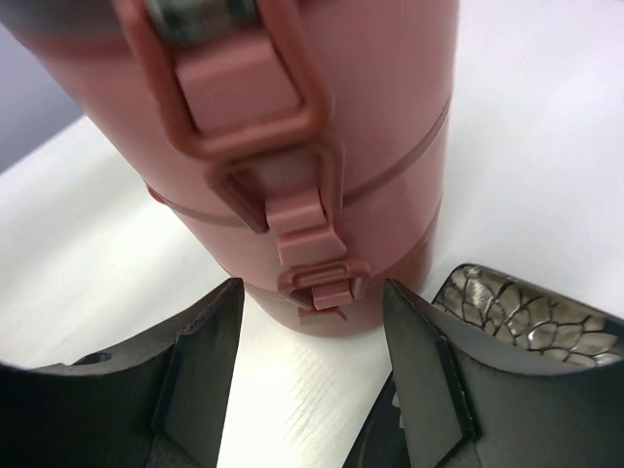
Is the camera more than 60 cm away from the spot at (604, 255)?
no
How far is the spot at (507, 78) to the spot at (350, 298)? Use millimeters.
approx. 316 mm
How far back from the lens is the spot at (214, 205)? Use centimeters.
approx. 12.9 cm
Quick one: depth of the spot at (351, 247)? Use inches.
approx. 6.2 in
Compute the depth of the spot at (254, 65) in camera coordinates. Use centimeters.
approx. 7.7 cm
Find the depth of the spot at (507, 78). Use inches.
approx. 14.5 in
